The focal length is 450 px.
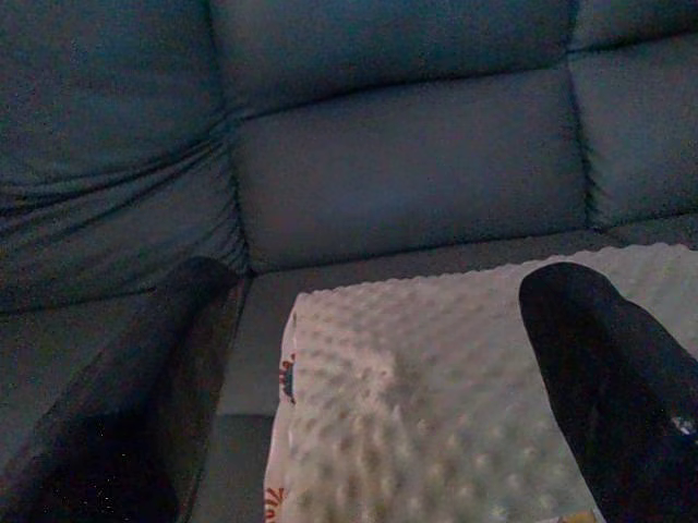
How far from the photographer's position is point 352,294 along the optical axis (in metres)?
0.432

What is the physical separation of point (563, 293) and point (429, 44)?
628 mm

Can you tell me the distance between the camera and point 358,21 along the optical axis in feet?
1.972

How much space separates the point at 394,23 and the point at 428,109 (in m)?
0.125

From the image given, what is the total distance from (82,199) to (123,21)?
24.0 centimetres

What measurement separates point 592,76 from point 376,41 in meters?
0.331

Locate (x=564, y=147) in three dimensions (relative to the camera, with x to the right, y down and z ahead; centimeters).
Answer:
(31.5, -17.5, 66.7)

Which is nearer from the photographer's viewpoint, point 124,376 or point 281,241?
point 124,376

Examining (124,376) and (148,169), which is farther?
(148,169)

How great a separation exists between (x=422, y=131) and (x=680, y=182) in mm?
393

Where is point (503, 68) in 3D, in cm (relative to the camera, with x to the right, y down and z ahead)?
(22.0, -29.1, 65.7)

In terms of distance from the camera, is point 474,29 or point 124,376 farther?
point 474,29

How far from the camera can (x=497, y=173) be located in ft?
2.150

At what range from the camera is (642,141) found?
25.83 inches

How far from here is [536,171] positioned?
2.175ft

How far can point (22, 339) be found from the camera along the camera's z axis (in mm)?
552

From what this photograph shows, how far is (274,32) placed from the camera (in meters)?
0.604

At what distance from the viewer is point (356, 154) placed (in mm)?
646

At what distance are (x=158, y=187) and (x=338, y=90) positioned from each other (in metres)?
0.295

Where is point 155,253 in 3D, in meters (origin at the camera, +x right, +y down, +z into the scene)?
(-0.287, -0.015, 0.635)

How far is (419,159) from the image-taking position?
2.116 feet
